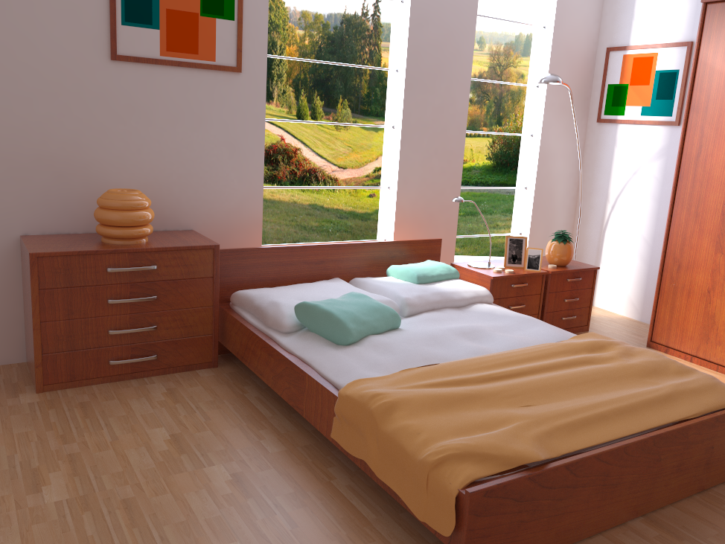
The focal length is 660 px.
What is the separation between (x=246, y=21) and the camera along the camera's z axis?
3378 mm

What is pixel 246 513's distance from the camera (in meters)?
2.09

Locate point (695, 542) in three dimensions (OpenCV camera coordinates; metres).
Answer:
(1.05, 0.85, 2.08)

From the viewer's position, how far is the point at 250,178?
3577mm

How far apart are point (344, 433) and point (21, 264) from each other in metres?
1.80

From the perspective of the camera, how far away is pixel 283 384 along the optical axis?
107 inches

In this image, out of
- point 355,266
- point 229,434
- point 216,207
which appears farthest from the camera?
point 355,266

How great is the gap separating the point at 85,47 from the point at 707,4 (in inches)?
127

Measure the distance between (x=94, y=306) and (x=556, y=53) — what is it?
3.43 meters

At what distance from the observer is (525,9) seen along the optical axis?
625 centimetres

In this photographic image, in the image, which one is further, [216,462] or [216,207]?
[216,207]

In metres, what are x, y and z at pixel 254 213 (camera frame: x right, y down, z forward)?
(-0.60, -0.32, 3.63)

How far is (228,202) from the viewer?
3543 mm

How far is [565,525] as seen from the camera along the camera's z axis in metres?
1.99

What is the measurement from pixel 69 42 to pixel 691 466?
3087 mm

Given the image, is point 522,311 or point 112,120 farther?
point 522,311

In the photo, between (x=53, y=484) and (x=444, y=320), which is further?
(x=444, y=320)

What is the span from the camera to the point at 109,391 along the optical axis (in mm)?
2914

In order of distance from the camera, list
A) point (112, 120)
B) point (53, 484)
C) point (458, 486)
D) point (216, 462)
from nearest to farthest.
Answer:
1. point (458, 486)
2. point (53, 484)
3. point (216, 462)
4. point (112, 120)

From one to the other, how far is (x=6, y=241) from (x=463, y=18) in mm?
2867

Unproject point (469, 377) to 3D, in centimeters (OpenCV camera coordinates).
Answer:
(39, 39, 241)

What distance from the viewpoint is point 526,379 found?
7.98 ft

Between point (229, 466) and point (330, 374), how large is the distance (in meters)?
0.48
